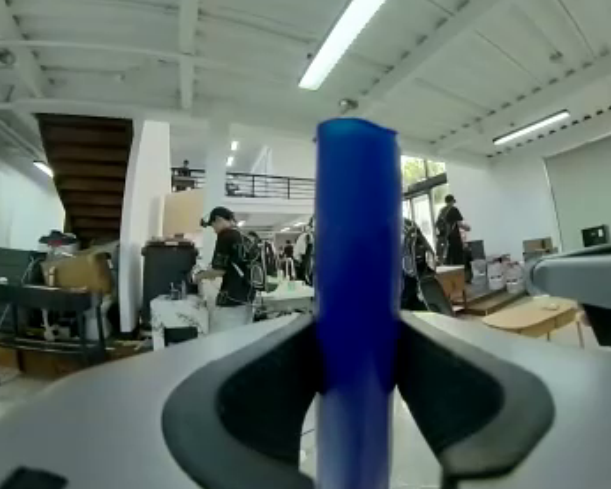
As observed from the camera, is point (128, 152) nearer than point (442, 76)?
No

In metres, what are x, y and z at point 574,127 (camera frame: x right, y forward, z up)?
(4.607, 2.841, 1.812)

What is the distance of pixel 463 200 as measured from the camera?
5.225 metres

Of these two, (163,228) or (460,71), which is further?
(163,228)

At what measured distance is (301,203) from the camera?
8.210m

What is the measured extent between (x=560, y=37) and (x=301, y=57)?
249.5cm

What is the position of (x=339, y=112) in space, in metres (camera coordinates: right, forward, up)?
(0.389, 2.974, 1.622)

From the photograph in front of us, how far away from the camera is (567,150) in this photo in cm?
313.8

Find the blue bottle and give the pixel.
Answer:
(354,311)

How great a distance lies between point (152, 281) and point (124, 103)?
71.78 inches

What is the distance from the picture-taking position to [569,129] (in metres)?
2.935

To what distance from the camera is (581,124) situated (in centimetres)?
270.6

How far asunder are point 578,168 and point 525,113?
2154mm

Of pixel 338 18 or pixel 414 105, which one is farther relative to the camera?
pixel 414 105

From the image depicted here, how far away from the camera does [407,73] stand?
190.9cm

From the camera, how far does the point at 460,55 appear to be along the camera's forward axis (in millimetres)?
1778

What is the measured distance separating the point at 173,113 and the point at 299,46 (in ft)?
4.944

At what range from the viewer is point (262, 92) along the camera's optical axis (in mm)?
2565
